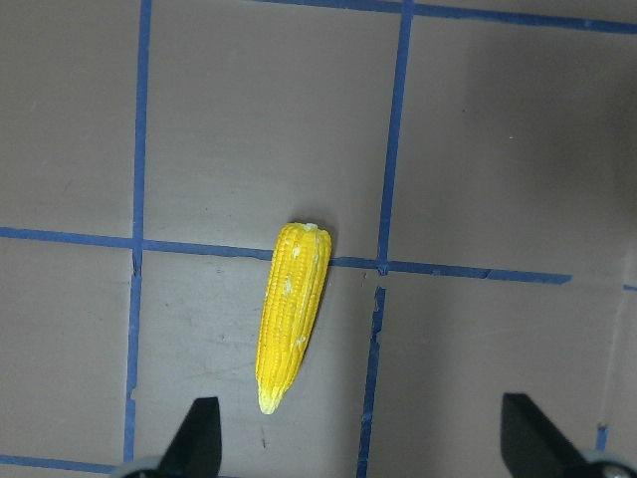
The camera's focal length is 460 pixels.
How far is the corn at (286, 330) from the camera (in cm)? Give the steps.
Real size: about 18.3 cm
Edges: (270, 413), (307, 224)
Apparent size = sqrt((307 - 270)^2 + (413 - 224)^2) = 193 px
Distance = focal length * real size / apparent size = 460 * 18.3 / 193 = 43.6 cm
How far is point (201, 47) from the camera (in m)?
0.429
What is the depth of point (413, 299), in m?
0.455
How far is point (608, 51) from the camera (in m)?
0.424
